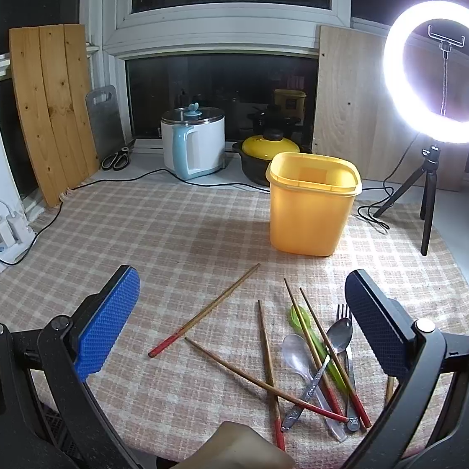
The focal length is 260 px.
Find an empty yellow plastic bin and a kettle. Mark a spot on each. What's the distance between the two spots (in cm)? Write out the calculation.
Empty yellow plastic bin: pixel (312, 204), depth ≈ 35.5 cm
Kettle: pixel (191, 145), depth ≈ 59.4 cm
Gap in the image plane ≈ 25.3 cm
Depth gap = 59.4 - 35.5 = 23.9 cm
Total distance = √(gap in the image plane² + depth gap²) = √(25.3² + 23.9²) = 34.8 cm
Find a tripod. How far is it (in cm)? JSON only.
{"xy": [429, 200], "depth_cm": 39.2}
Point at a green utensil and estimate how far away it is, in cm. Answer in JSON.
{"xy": [317, 342], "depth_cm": 27.4}
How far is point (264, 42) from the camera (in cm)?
58.7
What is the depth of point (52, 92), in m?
0.462
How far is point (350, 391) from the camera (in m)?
0.210
